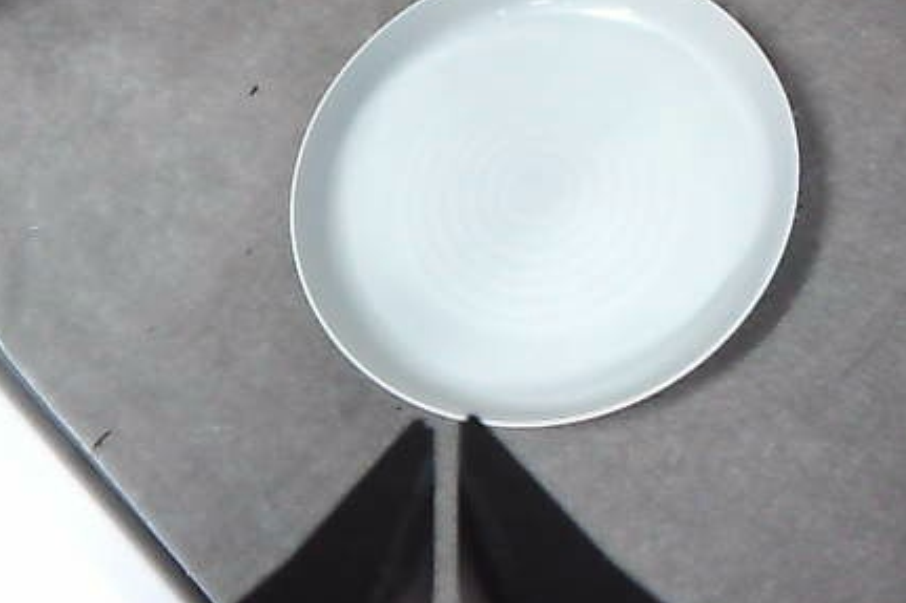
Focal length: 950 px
1. How wide must the gripper open to fit around the white round plate @ x=543, y=202 (mm)?
184 mm
